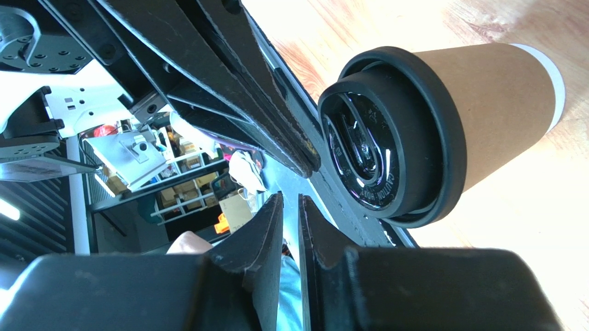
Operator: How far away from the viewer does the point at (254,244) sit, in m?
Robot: 0.082 m
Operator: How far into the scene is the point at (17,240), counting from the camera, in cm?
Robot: 310.1 cm
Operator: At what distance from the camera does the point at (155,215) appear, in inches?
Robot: 188.0 in
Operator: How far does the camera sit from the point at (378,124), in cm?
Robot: 12.6 cm
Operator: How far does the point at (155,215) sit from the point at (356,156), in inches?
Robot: 204.5 in
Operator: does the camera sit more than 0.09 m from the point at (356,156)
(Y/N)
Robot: Y
